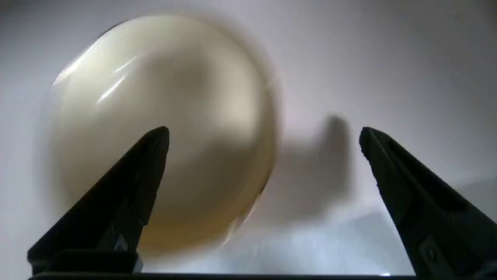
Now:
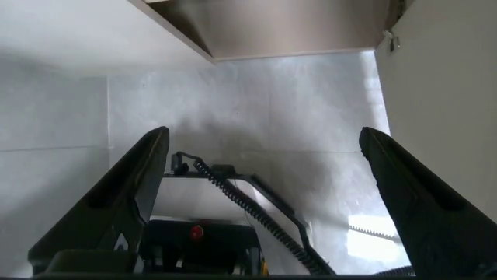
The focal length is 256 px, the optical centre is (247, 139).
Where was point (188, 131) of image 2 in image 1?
out of view
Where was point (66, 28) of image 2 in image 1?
out of view
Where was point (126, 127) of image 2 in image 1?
out of view
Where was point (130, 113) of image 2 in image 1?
out of view
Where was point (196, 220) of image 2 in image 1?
out of view
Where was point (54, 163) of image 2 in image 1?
out of view
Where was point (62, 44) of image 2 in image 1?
out of view
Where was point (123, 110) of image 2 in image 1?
out of view
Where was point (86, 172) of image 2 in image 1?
out of view
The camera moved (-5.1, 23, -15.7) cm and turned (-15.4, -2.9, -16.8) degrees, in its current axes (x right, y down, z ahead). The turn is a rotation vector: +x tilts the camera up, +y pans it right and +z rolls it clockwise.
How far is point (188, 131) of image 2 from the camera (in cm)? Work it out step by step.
In image 1: out of view, so can't triangulate
Depth by eye ≈ 79.2 cm
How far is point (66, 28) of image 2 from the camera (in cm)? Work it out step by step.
In image 1: out of view, so can't triangulate
Depth by eye ≈ 38.8 cm
